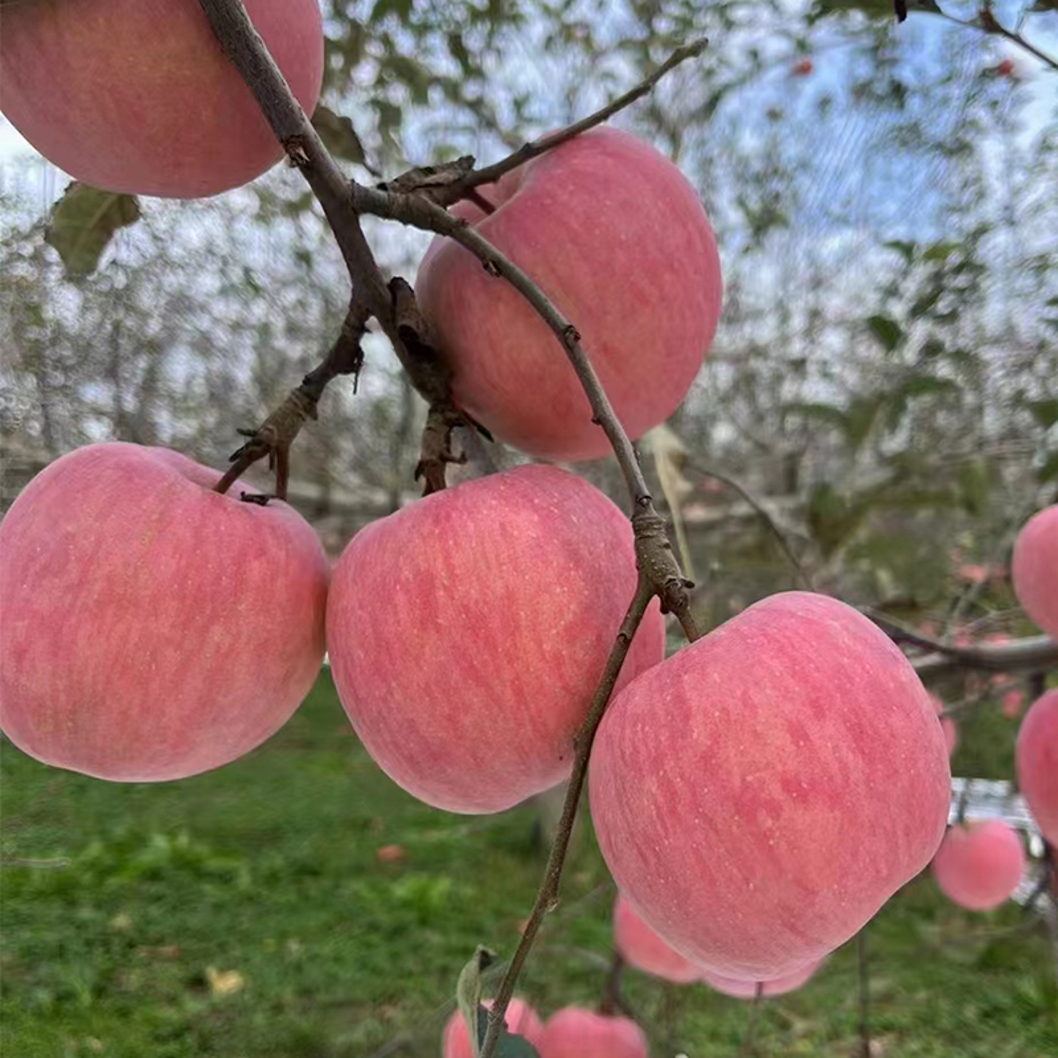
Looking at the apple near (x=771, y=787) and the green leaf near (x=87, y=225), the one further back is the green leaf.
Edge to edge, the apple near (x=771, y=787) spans 8cm.
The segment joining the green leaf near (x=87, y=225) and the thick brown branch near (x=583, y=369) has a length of 20cm.
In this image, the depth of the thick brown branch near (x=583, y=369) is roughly 34cm.
